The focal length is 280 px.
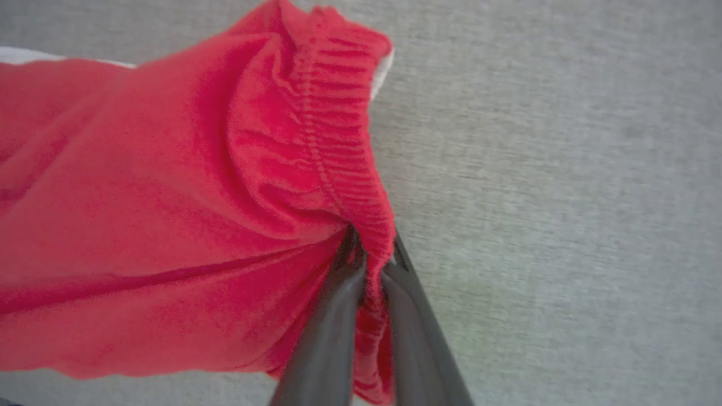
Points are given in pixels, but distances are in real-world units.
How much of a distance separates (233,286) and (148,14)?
0.347 ft

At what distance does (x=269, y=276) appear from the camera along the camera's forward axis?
99 millimetres

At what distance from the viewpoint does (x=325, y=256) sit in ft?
0.323

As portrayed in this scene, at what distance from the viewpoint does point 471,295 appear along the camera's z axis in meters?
0.102

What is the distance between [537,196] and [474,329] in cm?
5.4

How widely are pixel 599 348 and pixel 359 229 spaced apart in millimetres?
103

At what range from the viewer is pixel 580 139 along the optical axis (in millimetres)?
95

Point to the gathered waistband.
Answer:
(339,129)

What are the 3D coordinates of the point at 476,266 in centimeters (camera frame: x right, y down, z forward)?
(4.2, 2.3, 10.1)

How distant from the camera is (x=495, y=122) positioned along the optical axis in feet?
0.314

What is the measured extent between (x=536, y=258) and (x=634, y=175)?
0.045m

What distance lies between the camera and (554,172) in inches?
3.80

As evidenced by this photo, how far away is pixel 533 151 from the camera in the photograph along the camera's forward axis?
96mm

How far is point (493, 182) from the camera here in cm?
9.8

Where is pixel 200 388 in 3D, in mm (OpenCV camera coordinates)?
(-71, 82, 120)
